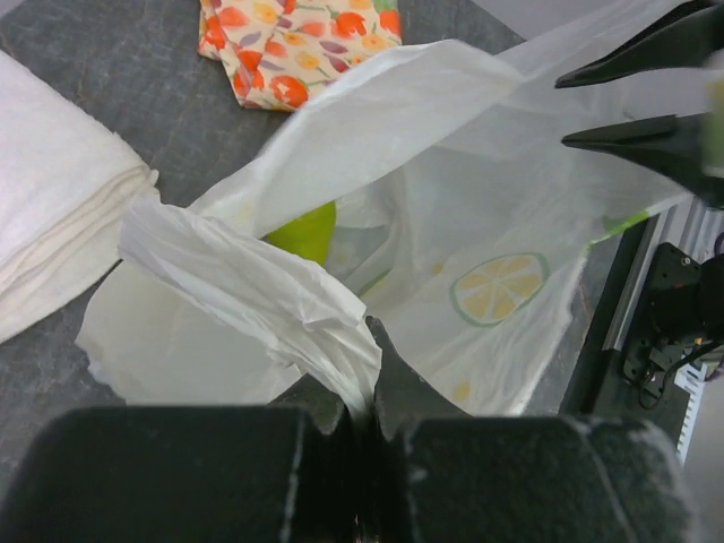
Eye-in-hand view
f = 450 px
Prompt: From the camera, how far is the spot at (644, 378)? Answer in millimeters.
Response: about 510 millimeters

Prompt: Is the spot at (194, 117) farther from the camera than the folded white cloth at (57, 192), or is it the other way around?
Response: the spot at (194, 117)

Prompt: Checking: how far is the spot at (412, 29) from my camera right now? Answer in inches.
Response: about 22.4 inches

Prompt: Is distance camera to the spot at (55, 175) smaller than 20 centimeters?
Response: no

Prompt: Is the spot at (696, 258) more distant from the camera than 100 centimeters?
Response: no

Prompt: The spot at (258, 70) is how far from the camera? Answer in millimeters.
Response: about 438 millimeters

